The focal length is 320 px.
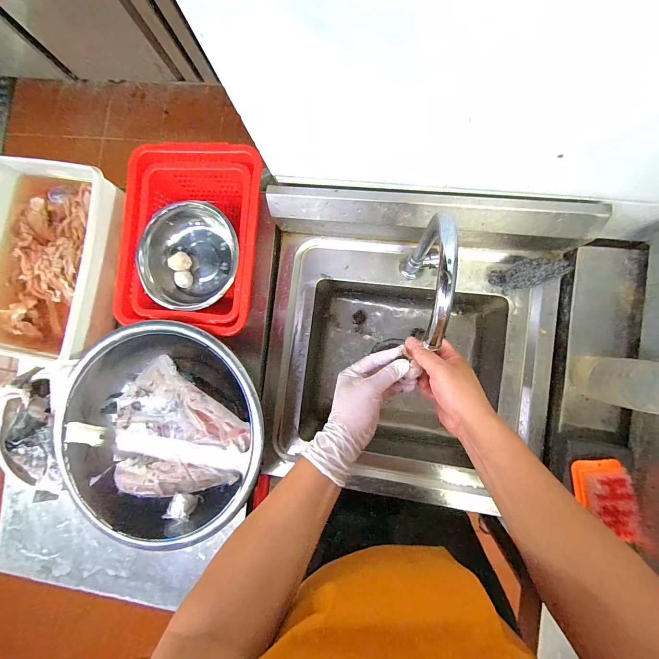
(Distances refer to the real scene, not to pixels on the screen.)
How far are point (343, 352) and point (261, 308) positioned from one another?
0.768 feet

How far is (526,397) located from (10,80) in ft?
8.820

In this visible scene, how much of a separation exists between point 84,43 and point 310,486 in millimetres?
2021

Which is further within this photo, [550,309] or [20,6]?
[20,6]

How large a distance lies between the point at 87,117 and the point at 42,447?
1.695 metres

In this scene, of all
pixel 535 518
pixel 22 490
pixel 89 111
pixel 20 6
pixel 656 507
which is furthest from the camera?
pixel 89 111

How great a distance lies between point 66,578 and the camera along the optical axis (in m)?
0.624

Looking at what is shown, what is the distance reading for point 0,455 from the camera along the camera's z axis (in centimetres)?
59.2

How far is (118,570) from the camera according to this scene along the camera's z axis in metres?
0.612

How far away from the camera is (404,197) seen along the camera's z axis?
483mm

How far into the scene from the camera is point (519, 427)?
549mm

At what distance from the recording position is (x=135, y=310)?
1.772ft

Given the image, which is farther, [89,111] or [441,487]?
[89,111]

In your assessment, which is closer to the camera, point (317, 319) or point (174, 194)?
point (174, 194)

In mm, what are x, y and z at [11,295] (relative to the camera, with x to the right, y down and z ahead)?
(-591, -64, 594)

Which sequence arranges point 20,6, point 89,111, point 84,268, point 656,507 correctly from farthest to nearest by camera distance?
1. point 89,111
2. point 20,6
3. point 84,268
4. point 656,507

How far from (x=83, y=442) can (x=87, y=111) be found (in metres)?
1.754

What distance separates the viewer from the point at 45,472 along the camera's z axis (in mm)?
555

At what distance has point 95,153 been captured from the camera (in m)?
1.512

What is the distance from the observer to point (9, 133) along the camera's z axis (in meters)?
1.640

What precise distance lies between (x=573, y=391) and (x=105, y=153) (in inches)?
78.64

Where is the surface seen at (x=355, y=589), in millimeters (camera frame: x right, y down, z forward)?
(24, 240, 295)

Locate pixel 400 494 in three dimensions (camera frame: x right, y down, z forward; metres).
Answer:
(0.126, 0.294, 0.570)
